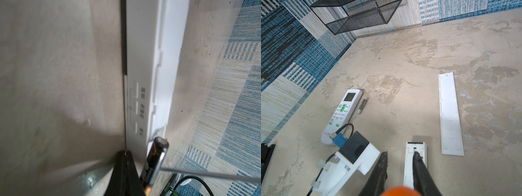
The depth gap between the long white cover at (450, 115) and the farther display at (349, 97) is fourteen centimetres.
From the viewpoint of this photo, the point at (350, 125) is twenty-seven centimetres away.
The camera sees the loose dark battery at (362, 105) at a depth of thirty centimetres.
The point at (398, 127) is at a depth of twenty-two centimetres.
For the point at (275, 15) versus the point at (508, 168), the deeper object is the point at (275, 15).
